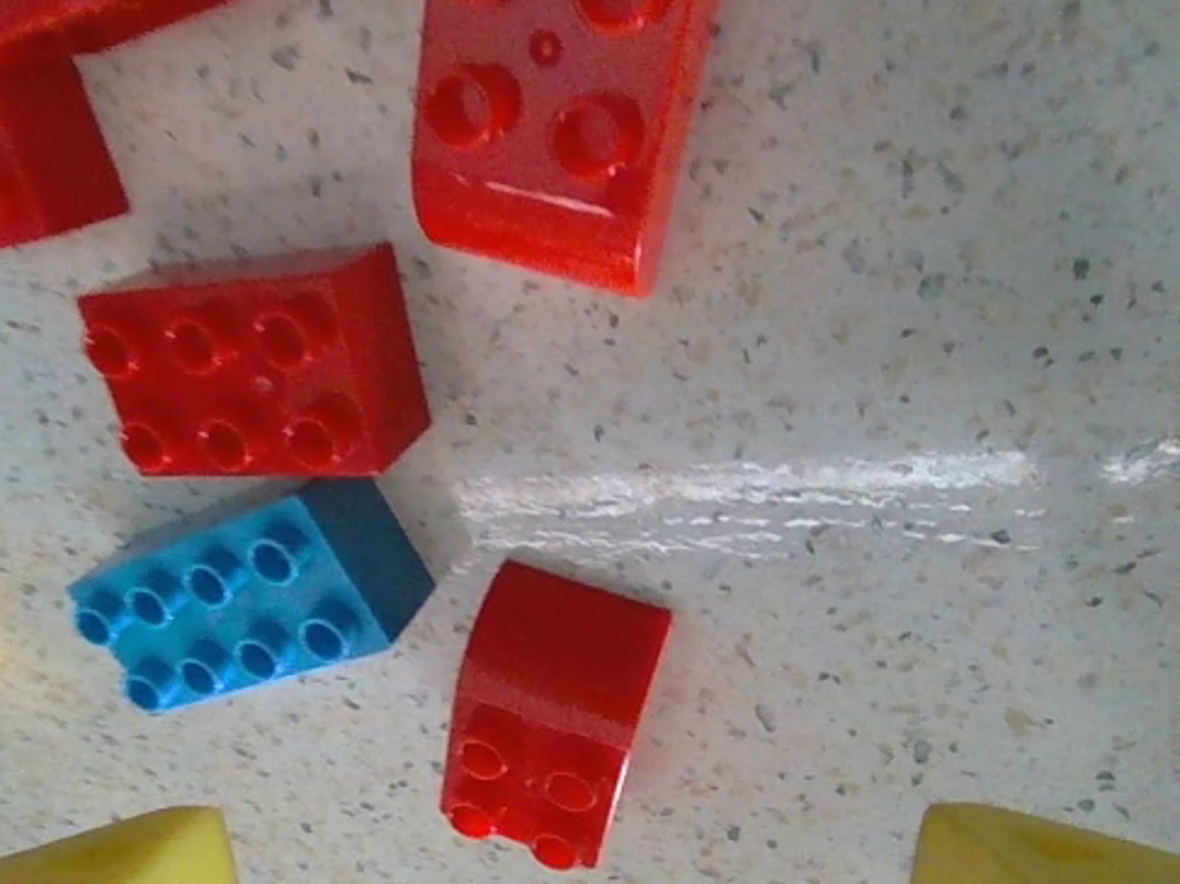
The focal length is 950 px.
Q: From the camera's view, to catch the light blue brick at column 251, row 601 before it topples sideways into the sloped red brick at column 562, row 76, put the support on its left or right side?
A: right
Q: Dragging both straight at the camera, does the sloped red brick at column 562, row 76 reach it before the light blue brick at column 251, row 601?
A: yes
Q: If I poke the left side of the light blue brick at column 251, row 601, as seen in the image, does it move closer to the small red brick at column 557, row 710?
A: yes
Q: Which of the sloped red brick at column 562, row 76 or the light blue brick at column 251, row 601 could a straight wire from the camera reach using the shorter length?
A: the sloped red brick
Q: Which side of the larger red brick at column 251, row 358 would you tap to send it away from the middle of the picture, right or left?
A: right
